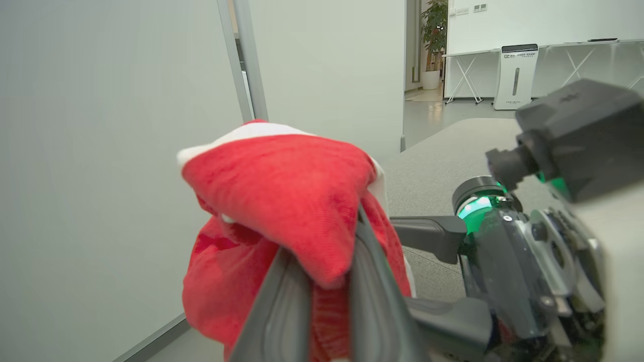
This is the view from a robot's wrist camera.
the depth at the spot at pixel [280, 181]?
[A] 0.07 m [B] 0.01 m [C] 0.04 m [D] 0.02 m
[A] 0.07 m
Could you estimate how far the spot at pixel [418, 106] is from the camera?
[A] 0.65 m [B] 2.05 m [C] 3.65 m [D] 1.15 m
[C] 3.65 m
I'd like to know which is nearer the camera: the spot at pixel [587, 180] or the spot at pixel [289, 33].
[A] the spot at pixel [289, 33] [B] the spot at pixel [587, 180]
[B] the spot at pixel [587, 180]
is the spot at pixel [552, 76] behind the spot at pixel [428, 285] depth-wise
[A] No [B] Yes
[B] Yes
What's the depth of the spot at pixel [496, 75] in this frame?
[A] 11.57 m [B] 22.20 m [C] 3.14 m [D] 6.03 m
[C] 3.14 m
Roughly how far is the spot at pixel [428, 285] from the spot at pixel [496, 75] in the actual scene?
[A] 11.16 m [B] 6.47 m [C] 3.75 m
[C] 3.75 m
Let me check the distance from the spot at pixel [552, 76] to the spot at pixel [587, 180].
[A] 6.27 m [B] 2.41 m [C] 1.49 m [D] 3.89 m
[D] 3.89 m
